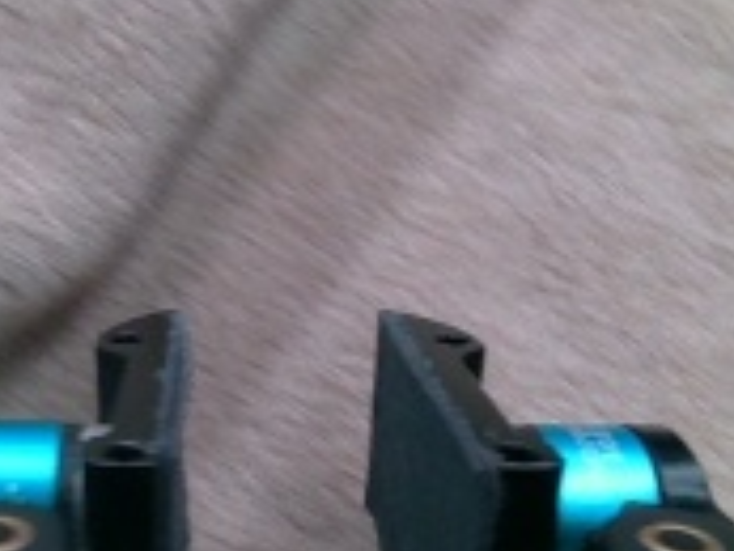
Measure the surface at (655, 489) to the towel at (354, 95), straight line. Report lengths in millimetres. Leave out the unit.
104
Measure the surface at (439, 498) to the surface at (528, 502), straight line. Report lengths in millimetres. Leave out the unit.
11
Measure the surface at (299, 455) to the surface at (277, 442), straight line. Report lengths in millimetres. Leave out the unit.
4
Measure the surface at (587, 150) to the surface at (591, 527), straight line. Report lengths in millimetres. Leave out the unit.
97
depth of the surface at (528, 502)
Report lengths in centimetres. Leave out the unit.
7.6
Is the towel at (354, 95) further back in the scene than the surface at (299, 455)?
yes
